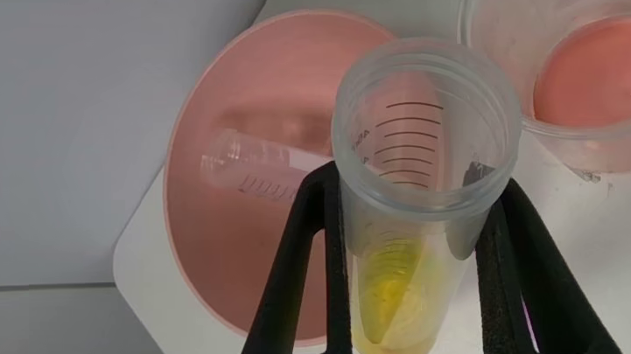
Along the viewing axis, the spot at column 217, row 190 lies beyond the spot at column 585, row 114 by fifty-one millimetres.
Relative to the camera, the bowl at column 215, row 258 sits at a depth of two hundred ninety-two millimetres.
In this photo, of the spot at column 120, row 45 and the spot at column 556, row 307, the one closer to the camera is the spot at column 556, row 307.
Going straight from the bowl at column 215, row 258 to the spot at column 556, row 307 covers two hundred twenty-six millimetres.
